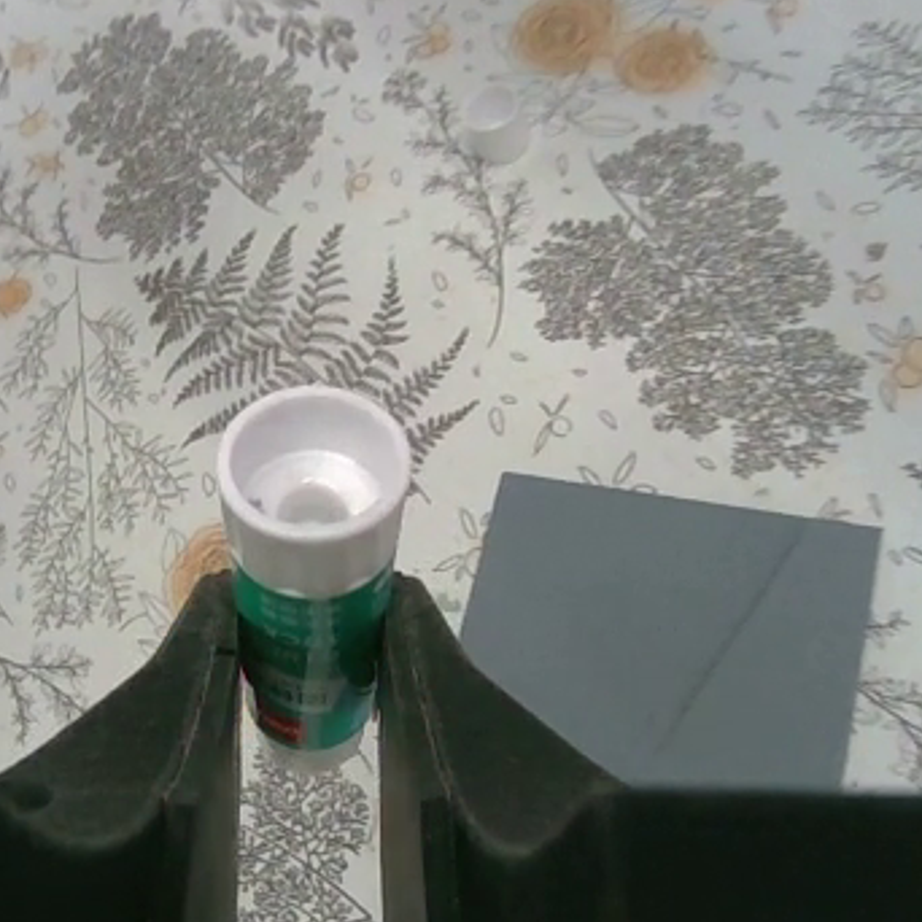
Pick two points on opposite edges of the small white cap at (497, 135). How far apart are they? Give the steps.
Actual size: about 3.0 cm
Edge pixels: (497, 84), (497, 163)
Size in the image = 163 - 84 = 79 px
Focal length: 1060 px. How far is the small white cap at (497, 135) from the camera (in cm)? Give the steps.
Distance from the camera = focal length * actual size / size in the image = 1060 * 3.0 / 79 = 40.3 cm
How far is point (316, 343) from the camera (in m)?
0.384
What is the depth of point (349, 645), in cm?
11.9
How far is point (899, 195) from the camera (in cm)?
32.2
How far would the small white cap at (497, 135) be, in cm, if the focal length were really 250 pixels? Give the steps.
Distance from the camera = focal length * actual size / size in the image = 250 * 3.0 / 79 = 9.5 cm
